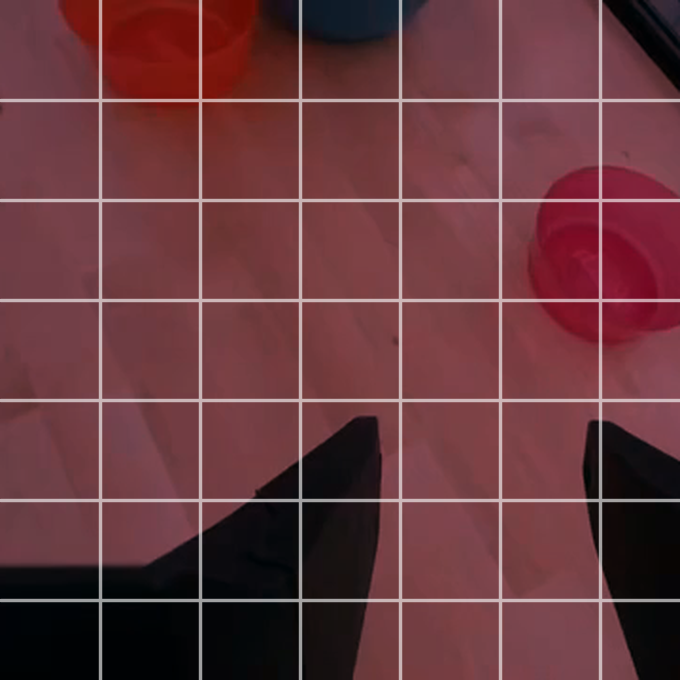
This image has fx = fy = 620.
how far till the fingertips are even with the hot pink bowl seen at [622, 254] about 32.7 cm
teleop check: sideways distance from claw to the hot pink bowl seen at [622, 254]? right by 13.2 cm
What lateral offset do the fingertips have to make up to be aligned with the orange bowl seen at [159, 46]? left by 19.3 cm
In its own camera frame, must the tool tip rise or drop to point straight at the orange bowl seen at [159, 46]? up
